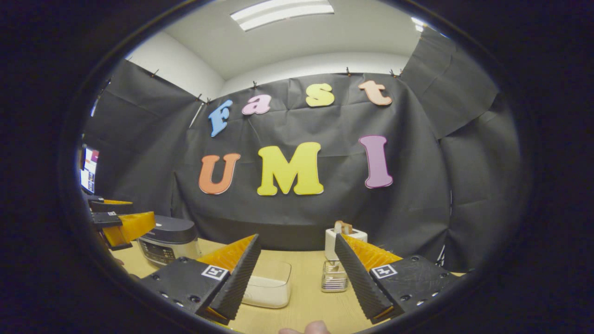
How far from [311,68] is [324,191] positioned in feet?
6.81

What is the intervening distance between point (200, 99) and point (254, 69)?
5.328 ft

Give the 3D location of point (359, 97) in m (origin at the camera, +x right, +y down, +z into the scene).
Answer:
(0.458, -0.621, 0.917)

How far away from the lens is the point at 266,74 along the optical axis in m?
1.87

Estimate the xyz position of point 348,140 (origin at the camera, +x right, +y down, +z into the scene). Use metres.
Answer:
(0.294, -0.201, 0.819)

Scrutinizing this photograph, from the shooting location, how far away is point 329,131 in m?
0.87

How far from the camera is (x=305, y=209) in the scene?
0.73 meters

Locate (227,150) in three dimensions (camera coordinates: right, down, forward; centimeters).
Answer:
(-47.5, -15.2, 90.5)

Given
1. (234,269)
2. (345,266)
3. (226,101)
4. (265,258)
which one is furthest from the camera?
(226,101)

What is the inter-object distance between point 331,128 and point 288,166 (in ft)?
1.24

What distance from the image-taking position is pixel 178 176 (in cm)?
81.3

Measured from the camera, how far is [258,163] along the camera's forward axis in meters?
0.86

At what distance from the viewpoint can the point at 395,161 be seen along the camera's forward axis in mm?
715

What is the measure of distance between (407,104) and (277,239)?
1356 millimetres

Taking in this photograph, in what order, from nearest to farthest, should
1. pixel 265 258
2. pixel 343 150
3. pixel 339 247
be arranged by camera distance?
pixel 339 247 < pixel 265 258 < pixel 343 150

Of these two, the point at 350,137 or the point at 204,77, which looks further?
the point at 204,77

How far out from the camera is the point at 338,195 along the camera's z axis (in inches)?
28.29

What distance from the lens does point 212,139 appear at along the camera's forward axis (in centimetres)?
95.6

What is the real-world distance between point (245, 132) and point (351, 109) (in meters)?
0.75

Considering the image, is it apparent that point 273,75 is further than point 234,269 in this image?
Yes

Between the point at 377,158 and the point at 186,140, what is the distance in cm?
133.8

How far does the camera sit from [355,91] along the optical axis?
0.95m
